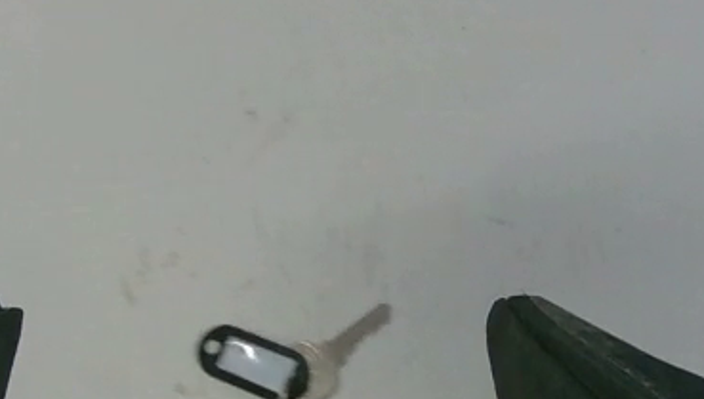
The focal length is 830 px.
The distance between the camera and the spot at pixel (430, 105) comes out to 37.4 centimeters.
The depth at the spot at pixel (201, 275) is 35.1 centimeters.
The distance between the lens and the spot at pixel (432, 289) is 33.9 centimeters.
The distance between the camera and the spot at pixel (243, 216) comes out to 36.0 centimeters.
The depth at the spot at pixel (546, 2) is 39.0 centimeters.
